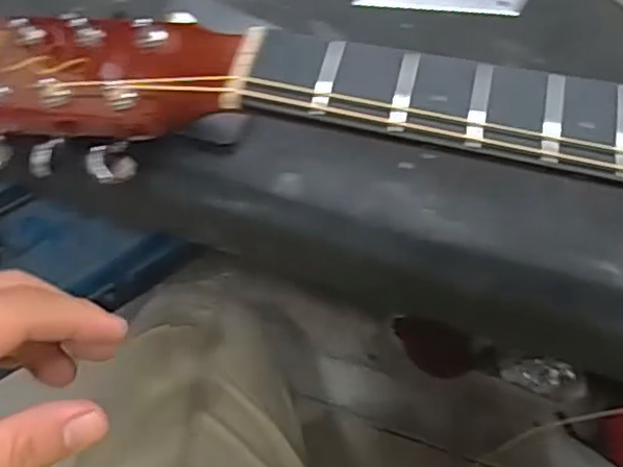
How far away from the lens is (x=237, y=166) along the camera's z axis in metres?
0.362

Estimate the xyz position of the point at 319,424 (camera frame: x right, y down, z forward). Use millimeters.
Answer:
(11, 280, 1019)

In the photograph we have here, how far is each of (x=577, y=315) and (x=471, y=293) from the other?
54 mm

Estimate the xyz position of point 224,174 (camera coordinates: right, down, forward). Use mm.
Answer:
(-47, -32, 359)

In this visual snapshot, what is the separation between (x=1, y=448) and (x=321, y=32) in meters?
0.283

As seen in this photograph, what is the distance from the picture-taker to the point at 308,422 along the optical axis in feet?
3.344

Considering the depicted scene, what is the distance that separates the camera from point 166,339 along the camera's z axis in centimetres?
51.9

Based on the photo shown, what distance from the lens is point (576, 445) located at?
3.349 ft

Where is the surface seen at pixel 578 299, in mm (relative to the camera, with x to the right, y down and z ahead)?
(137, 33, 349)

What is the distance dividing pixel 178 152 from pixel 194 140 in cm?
1.1

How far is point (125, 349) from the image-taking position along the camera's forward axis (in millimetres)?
518

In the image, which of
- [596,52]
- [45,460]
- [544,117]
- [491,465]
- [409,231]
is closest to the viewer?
[45,460]

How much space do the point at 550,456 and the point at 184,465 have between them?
727mm

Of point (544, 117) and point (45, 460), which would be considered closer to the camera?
point (45, 460)

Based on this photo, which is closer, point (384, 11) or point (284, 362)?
point (384, 11)

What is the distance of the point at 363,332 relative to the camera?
1040mm

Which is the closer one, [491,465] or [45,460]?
[45,460]

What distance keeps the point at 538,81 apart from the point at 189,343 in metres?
0.333

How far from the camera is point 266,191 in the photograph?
0.358 metres

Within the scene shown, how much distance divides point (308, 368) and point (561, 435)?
382 mm

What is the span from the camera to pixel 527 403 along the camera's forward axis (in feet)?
3.245

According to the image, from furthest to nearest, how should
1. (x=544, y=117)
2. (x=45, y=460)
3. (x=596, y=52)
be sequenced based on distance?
1. (x=596, y=52)
2. (x=544, y=117)
3. (x=45, y=460)

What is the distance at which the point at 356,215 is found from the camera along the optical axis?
1.172ft
